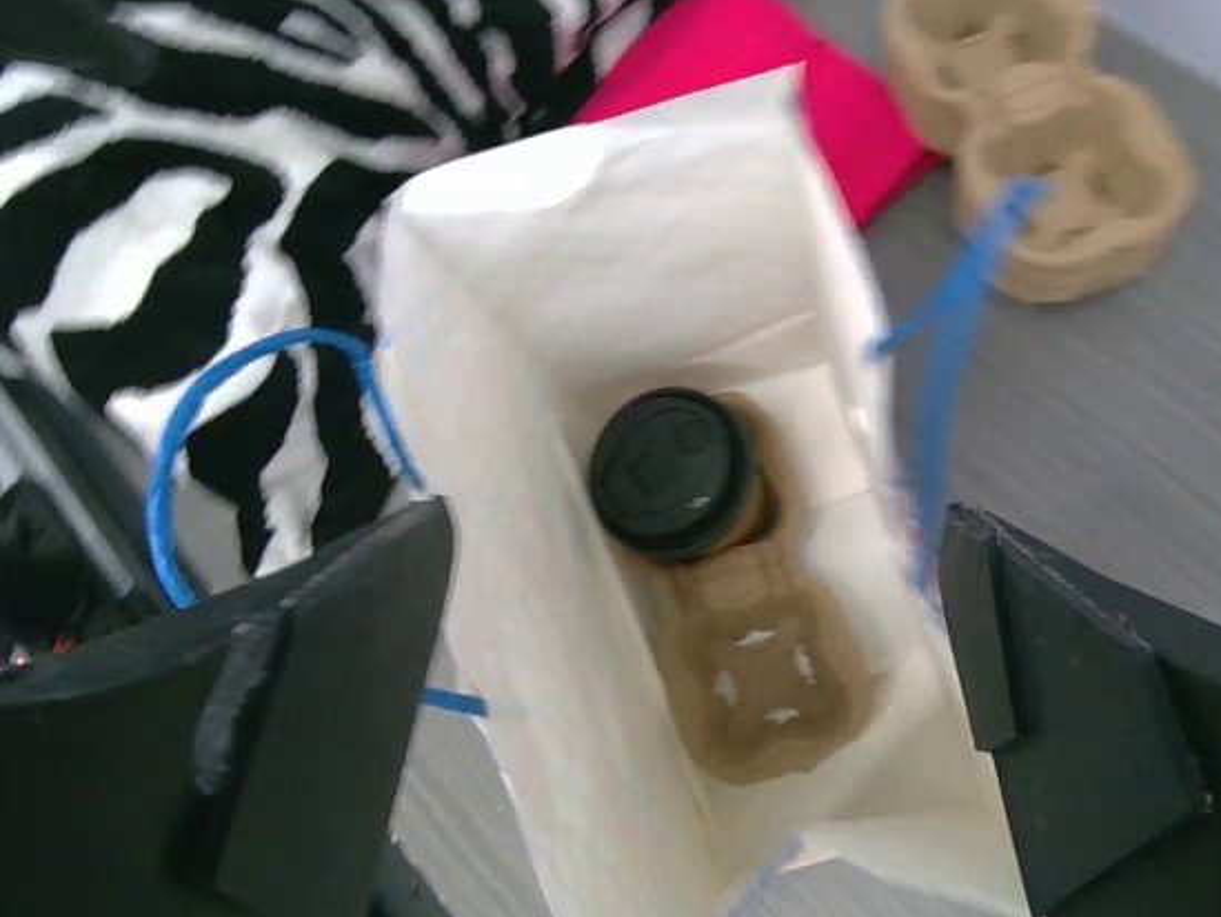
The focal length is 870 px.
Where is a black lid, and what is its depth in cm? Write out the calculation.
Position in the image: (673, 456)
Endpoints: (632, 544), (711, 401)
Apparent size = √((711 − 632)² + (544 − 401)²) = 163 px
Actual size ≈ 8.2 cm
Depth = focal length × actual size ÷ apparent size = 870 × 8.2 ÷ 163 = 43.8 cm
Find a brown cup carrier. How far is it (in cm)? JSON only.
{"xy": [989, 27], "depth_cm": 54.2}
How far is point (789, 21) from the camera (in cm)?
61.1
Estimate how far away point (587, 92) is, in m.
0.619
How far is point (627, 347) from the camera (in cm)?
45.4
